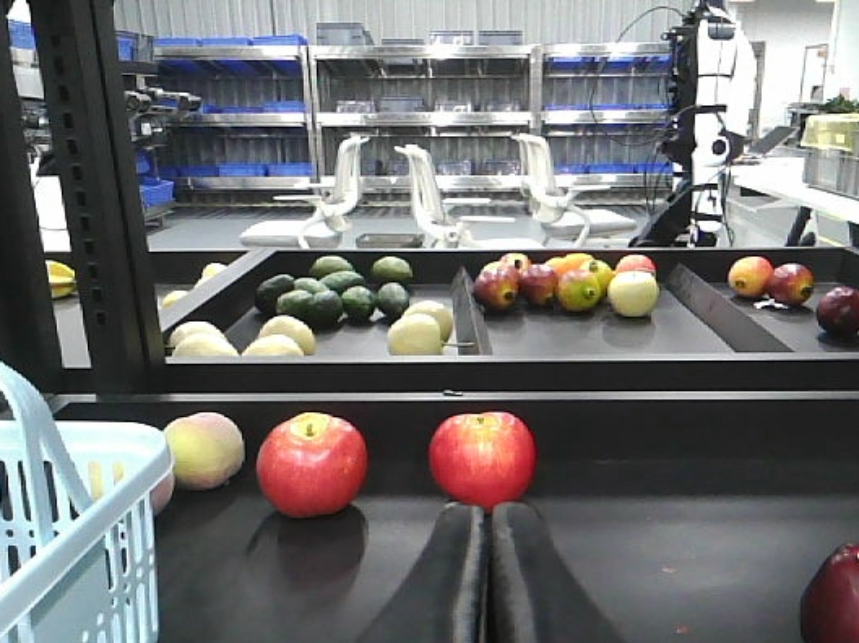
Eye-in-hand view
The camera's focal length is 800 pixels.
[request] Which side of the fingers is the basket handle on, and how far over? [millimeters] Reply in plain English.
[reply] 215 millimetres left, roughly.
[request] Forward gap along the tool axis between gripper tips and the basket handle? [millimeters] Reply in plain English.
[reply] 257 millimetres in the pointing direction.
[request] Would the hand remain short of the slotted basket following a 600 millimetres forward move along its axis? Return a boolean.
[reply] false
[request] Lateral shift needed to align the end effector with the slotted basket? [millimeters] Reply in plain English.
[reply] From here, 225 millimetres left.
